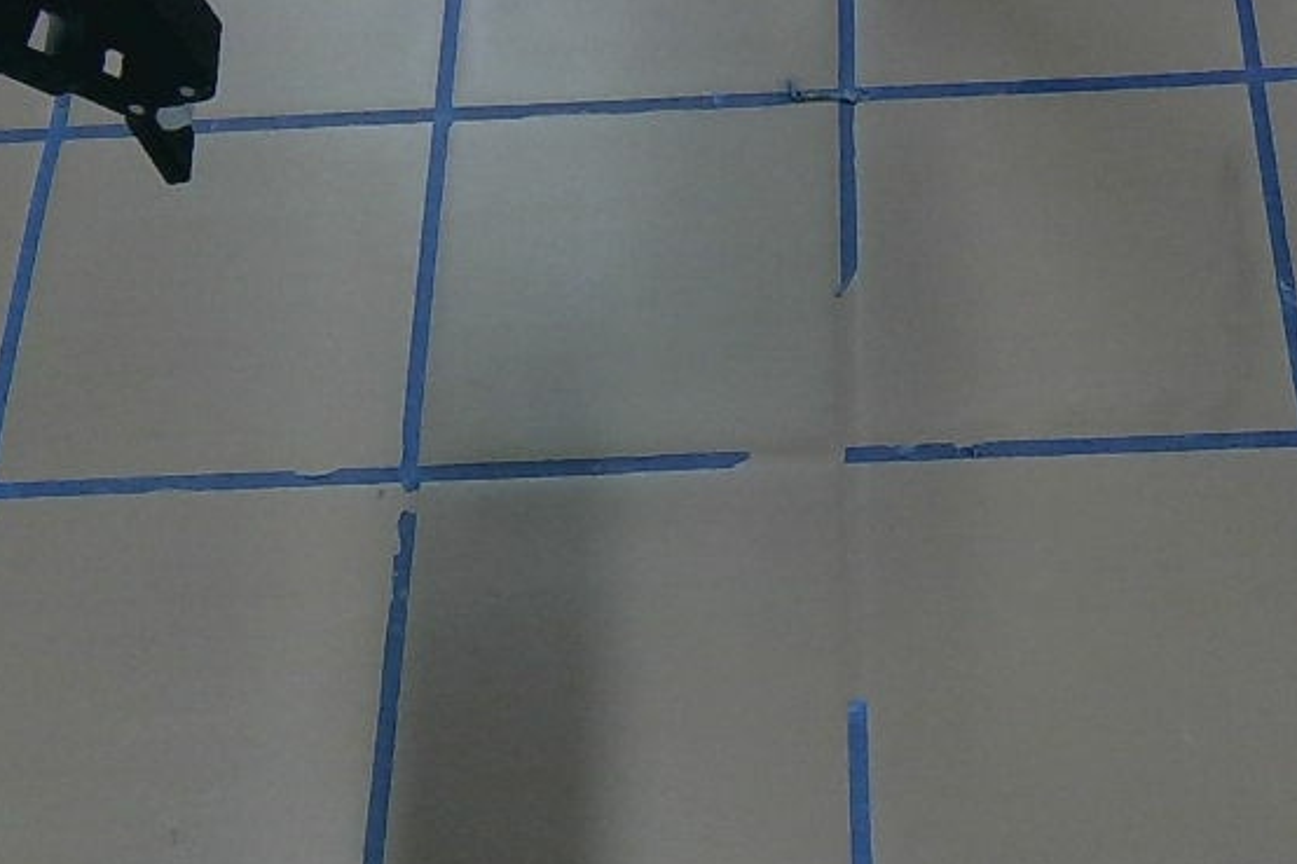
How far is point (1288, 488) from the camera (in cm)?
86.2
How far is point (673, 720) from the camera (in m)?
0.829
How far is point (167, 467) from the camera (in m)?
0.906
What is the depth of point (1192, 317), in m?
0.906
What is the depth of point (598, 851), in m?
0.802
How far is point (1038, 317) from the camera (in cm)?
91.2
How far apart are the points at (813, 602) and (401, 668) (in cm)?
21.7
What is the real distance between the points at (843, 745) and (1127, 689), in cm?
14.6
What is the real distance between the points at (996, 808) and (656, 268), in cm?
36.3
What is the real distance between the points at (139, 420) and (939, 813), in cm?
49.6
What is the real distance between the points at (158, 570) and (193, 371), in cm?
12.3
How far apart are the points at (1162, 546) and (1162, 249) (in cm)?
18.0
